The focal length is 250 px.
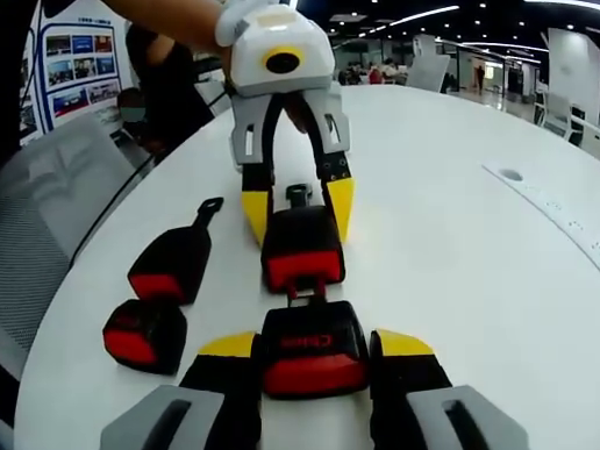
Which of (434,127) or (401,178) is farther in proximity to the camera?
(434,127)

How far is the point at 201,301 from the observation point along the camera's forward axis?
0.157m

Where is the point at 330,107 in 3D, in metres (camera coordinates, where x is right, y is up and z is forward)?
(0.024, 0.093, 0.178)

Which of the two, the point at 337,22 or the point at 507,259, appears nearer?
the point at 507,259

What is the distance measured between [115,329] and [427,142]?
1.545 ft

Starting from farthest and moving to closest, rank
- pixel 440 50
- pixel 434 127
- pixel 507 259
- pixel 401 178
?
pixel 440 50
pixel 434 127
pixel 401 178
pixel 507 259

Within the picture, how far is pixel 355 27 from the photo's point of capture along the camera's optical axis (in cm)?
453.1

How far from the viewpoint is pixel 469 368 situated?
0.089 meters

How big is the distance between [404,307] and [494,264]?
8.7 centimetres

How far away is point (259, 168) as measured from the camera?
0.594ft

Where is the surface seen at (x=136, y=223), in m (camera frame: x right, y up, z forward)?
(-0.213, 0.002, 0.271)

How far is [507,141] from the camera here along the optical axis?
37.3cm

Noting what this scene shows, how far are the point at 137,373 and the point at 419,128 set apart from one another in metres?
0.572

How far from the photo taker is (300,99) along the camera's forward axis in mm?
178

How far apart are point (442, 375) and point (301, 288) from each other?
10.0 cm

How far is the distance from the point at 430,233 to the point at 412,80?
5.402 ft

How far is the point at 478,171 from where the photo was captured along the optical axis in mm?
267

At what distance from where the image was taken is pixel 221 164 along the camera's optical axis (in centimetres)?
39.6

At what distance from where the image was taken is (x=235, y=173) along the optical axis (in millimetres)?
349

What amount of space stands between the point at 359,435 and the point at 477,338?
8.3 cm

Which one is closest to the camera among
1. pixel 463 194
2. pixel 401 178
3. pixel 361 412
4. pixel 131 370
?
pixel 361 412

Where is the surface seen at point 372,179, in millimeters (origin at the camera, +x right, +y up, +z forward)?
(84, 53, 274)

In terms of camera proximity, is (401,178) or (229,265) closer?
(229,265)
